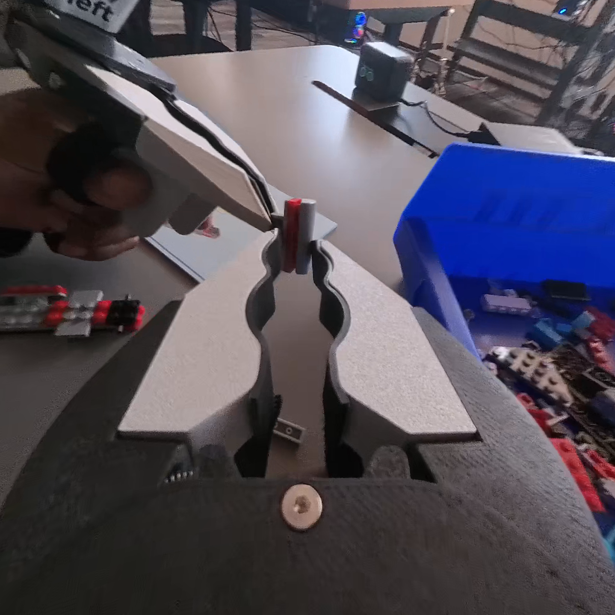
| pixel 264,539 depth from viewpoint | 51 millimetres |
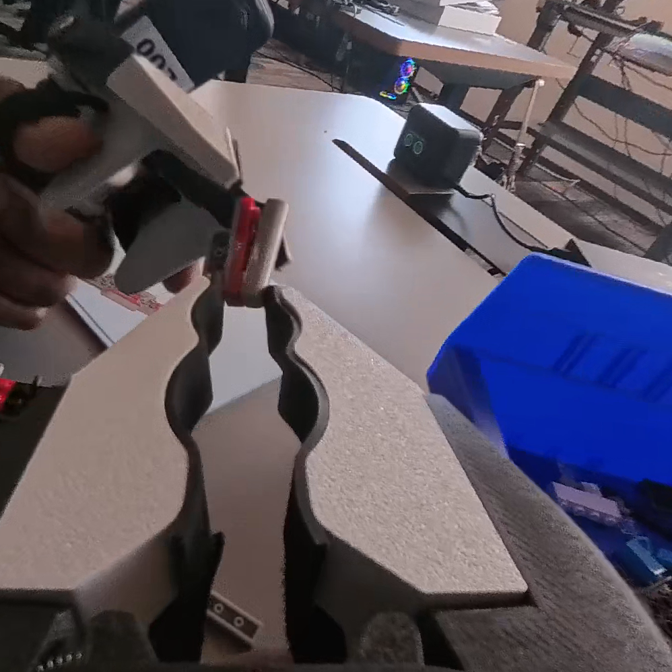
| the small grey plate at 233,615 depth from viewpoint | 183 millimetres |
